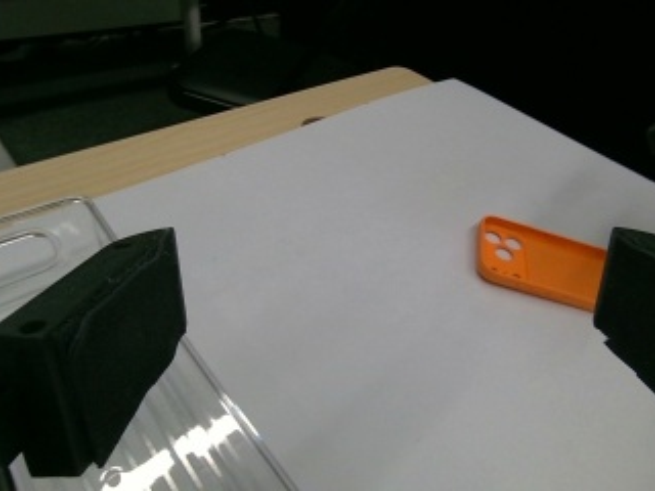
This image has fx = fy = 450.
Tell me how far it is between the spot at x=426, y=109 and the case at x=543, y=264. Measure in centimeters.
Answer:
27.3 centimeters
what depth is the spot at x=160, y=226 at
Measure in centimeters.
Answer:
35.4 centimeters
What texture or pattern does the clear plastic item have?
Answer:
It has parallel ridges running across part of it.
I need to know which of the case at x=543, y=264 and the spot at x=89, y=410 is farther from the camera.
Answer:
The case at x=543, y=264
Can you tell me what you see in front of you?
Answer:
Between two dark gripper fingers I see a table covered with a white sheet, with an orange phone case on the right and a clear plastic tray-like container on the left.
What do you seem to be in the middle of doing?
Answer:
Possibly putting a phone case in a container
